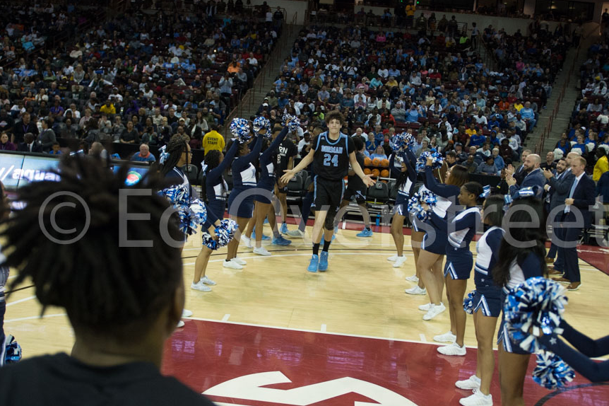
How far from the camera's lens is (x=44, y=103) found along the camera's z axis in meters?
18.2

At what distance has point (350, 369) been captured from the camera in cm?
515

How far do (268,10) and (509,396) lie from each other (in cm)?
2511

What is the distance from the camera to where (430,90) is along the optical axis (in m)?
20.6

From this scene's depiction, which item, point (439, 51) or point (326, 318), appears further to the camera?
point (439, 51)

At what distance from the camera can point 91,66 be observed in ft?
71.9

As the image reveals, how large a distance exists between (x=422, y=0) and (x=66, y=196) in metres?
29.3

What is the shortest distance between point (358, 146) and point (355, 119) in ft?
29.0

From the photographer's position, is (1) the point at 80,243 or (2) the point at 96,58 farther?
(2) the point at 96,58

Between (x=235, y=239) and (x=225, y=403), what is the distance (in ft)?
14.3

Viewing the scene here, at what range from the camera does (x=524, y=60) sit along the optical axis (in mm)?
23603

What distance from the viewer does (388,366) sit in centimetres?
529

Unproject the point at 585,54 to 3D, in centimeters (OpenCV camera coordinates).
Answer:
(1160, -611, 2562)

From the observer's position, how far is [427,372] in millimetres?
5212

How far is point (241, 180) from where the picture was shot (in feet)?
28.4

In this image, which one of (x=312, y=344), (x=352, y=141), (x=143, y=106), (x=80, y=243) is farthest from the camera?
(x=143, y=106)

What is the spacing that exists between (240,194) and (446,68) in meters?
16.2

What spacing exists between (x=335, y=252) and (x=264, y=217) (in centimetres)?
135

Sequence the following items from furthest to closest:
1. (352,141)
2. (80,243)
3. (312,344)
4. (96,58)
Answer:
(96,58), (352,141), (312,344), (80,243)

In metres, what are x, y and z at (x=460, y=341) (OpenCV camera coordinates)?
(1.42, 1.26, 5.62)

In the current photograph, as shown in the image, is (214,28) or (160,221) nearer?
(160,221)

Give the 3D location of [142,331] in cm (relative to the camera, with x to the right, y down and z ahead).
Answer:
(-30, 24, 117)

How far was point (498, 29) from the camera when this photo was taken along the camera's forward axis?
2658 cm
